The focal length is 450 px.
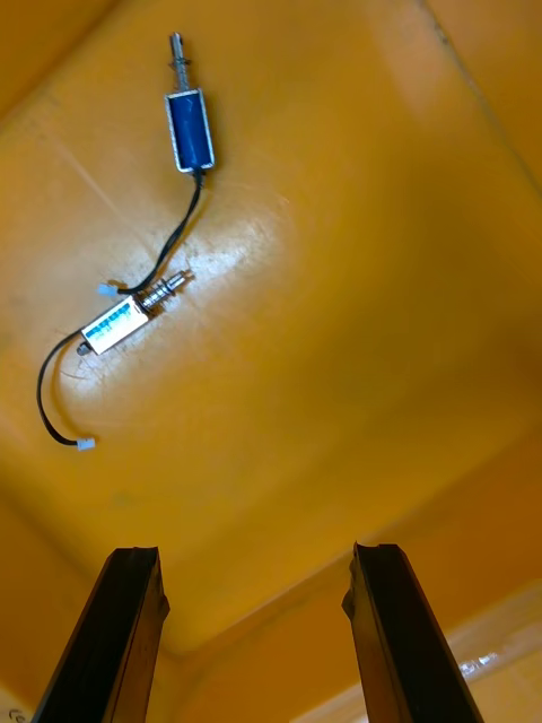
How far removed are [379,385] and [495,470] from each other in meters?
0.073

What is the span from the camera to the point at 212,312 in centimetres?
21.1

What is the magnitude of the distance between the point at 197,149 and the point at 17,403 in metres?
0.153

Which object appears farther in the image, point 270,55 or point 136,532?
point 136,532

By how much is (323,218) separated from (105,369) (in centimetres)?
12.7

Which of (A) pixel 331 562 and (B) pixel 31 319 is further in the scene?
(A) pixel 331 562

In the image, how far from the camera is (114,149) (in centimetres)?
19.4

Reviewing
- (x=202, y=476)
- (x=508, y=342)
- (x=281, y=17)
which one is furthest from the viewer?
(x=202, y=476)

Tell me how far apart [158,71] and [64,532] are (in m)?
0.234

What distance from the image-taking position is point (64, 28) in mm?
173

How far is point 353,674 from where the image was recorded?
18.5 cm

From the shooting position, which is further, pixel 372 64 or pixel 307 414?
pixel 307 414

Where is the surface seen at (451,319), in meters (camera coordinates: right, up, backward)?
(0.090, 0.015, -0.208)

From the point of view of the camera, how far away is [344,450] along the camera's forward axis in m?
0.226

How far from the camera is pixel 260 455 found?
228mm

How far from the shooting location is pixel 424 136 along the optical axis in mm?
189

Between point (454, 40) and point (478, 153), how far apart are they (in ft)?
0.149

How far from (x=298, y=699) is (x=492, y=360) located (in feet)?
0.582

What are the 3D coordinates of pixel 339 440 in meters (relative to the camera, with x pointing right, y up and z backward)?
(0.040, -0.045, -0.225)

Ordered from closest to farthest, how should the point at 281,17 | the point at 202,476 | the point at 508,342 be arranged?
the point at 281,17
the point at 508,342
the point at 202,476

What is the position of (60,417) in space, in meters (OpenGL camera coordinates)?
(-0.102, -0.034, -0.225)

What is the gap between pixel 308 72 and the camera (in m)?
0.185

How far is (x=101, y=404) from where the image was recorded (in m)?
0.223
